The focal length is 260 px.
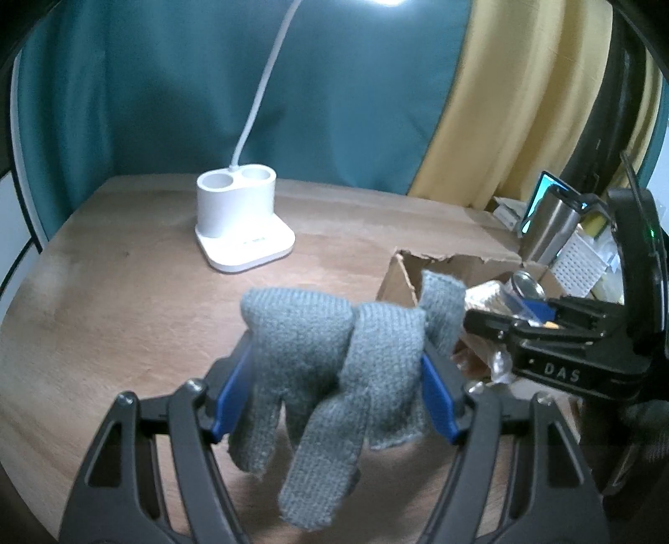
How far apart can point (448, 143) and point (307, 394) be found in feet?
1.565

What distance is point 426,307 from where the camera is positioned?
116mm

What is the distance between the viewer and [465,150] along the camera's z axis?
0.408 metres

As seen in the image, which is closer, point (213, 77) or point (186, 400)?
point (186, 400)

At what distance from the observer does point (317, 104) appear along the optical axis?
33.5 centimetres

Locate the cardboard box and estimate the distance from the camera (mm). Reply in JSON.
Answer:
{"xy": [401, 272], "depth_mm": 189}

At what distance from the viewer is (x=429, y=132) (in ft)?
1.284

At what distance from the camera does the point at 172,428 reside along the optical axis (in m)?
0.052

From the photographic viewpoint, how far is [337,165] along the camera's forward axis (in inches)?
16.76

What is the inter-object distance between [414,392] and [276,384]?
55 millimetres

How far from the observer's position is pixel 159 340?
17.2 cm

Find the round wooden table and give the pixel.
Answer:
(104, 301)

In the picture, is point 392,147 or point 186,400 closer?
point 186,400

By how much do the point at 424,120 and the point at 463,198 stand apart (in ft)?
0.716

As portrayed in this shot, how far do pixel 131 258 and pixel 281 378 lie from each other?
9.87 inches

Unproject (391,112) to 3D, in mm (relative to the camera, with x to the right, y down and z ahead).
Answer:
(97, -263, 357)

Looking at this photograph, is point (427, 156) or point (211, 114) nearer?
point (211, 114)

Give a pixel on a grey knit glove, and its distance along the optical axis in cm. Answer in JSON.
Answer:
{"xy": [330, 368], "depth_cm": 9.6}

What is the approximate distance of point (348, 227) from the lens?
0.355 meters

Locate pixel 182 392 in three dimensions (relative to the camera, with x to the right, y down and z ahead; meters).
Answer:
(-0.050, 0.041, 0.068)
